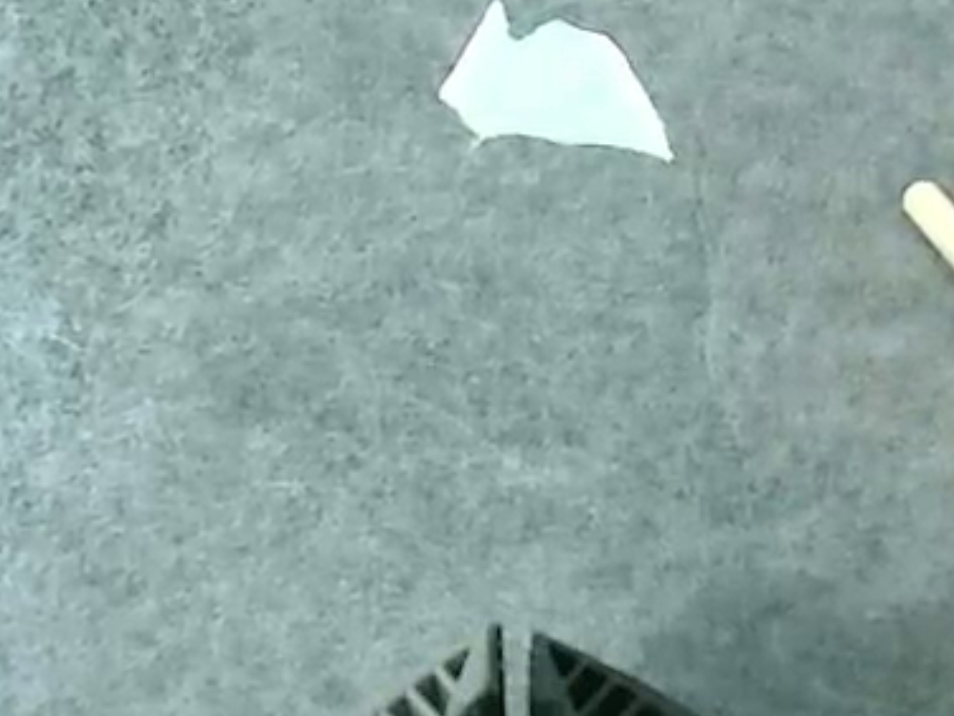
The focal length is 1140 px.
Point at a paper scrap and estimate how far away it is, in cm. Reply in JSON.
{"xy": [561, 85], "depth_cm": 18.4}
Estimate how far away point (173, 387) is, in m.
0.186
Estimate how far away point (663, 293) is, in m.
0.172
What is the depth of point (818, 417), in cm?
16.2
